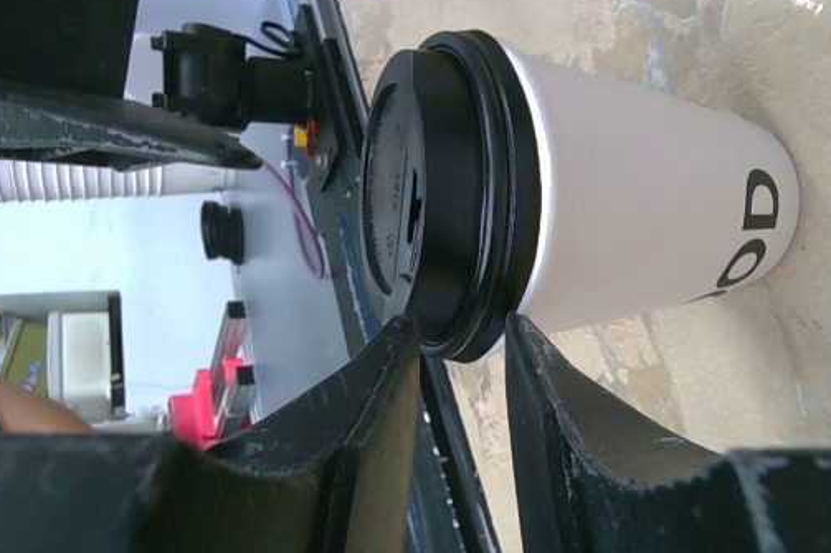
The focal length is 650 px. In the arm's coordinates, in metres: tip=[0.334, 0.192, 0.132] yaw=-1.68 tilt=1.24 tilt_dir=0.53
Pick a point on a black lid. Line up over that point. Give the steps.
Black lid: at (450, 197)
Spot straight below the gripper: (482, 325)
Error right in the picture ≈ 0.005 m (measured in the arm's xy plane; from this camera angle, the point appears left of the landing spot)
Error up in the picture ≈ 0.029 m
Picture right, in the arm's axes = (cos(yaw), sin(yaw)) = (cos(-1.68), sin(-1.68)) = (-0.109, -0.994)
Picture up, in the arm's axes = (-sin(yaw), cos(yaw)) = (0.994, -0.109)
Move = error right * picture right + error up * picture up = 0.005 * (-0.109, -0.994) + 0.029 * (0.994, -0.109) = (0.028, -0.008) m
Goal = tip + move = (0.334, 0.192) + (0.028, -0.008) = (0.362, 0.184) m
Length of the move = sqrt(0.028^2 + (-0.008)^2) = 0.029 m
Lined up before moving (within 0.02 m)? 0.029 >= 0.02, so no
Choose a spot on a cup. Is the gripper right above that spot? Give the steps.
Cup: at (564, 197)
Spot straight below the gripper: (482, 325)
Error right in the picture ≈ 0.016 m
Error up in the picture ≈ 0.029 m
Picture right, in the arm's axes = (cos(yaw), sin(yaw)) = (cos(-1.68), sin(-1.68)) = (-0.109, -0.994)
Picture up, in the arm's axes = (-sin(yaw), cos(yaw)) = (0.994, -0.109)
Move = error right * picture right + error up * picture up = 0.016 * (-0.109, -0.994) + 0.029 * (0.994, -0.109) = (0.027, -0.019) m
Goal = tip + move = (0.334, 0.192) + (0.027, -0.019) = (0.361, 0.173) m
Length of the move = sqrt(0.027^2 + (-0.019)^2) = 0.033 m
Lined up (within 0.02 m)? 0.033 >= 0.02, so no
